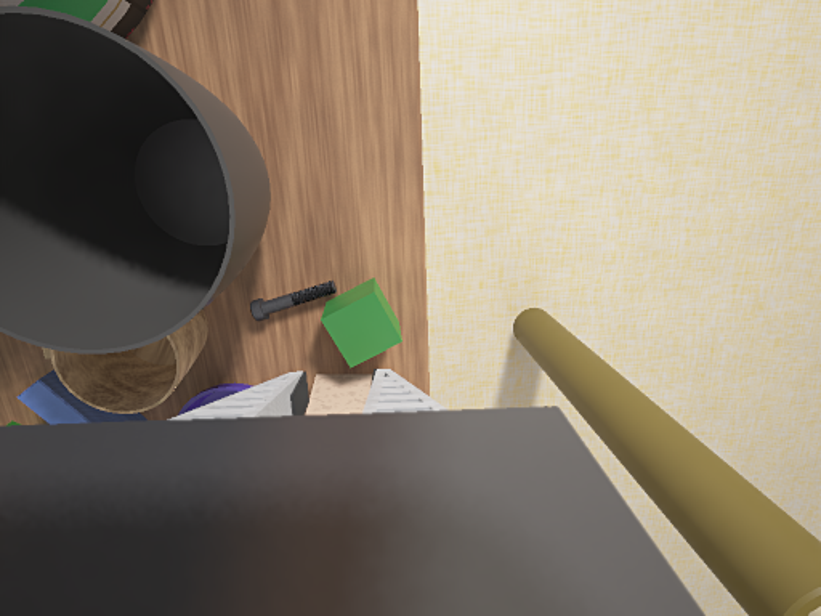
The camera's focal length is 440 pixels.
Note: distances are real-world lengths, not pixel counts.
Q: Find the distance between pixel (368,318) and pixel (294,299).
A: 0.046 m
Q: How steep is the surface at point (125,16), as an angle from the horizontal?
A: 89°
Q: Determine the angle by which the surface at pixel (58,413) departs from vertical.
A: 90°
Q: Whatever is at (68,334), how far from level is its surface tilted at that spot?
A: 90°
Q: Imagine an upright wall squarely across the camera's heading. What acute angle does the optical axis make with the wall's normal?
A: 72°
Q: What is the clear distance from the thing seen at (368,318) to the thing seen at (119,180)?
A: 0.046 m
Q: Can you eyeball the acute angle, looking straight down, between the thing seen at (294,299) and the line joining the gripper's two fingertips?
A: 15°
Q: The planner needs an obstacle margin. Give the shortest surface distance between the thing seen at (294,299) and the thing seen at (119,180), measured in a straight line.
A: 0.029 m
